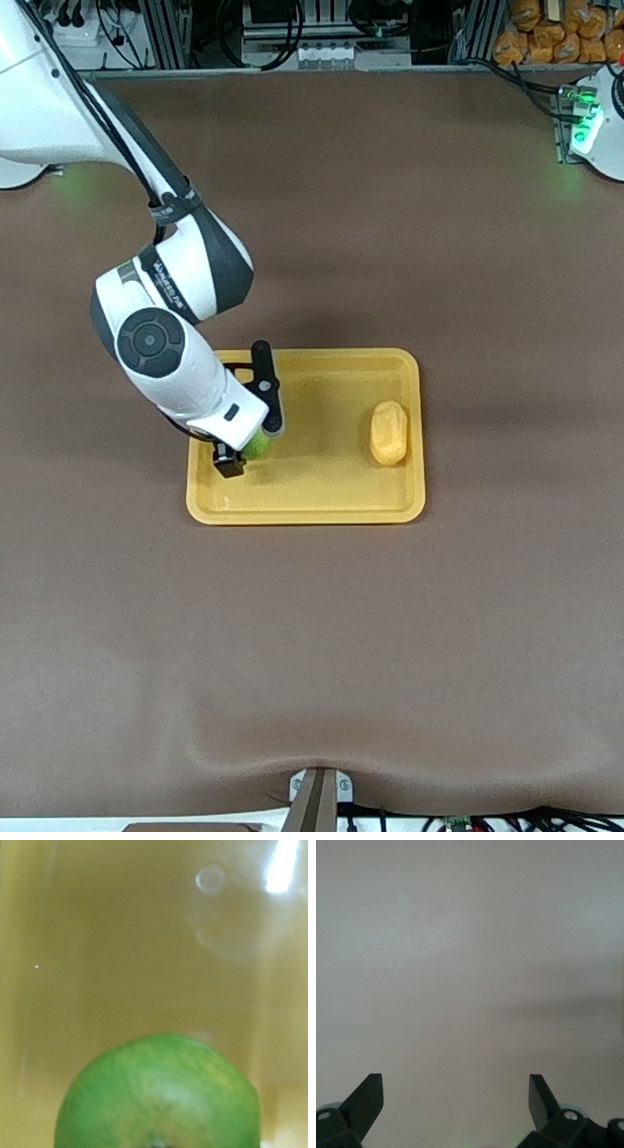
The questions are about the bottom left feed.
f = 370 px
The camera sees point (x=139, y=915) at a depth of 19 centimetres.
Of the two, point (x=220, y=950) and point (x=168, y=1126), the one nearest the camera is point (x=168, y=1126).
Point (x=251, y=848) has a depth from the camera of 18 centimetres.
Along the camera's viewing axis, point (x=251, y=1143) is 11 centimetres out.
From where the picture was taken, point (x=209, y=993) is about 18 centimetres away.
In this image, the depth of point (x=304, y=850) is roughly 18 centimetres.
The Euclidean distance from point (x=220, y=950) to point (x=251, y=1143) measures 10 centimetres.
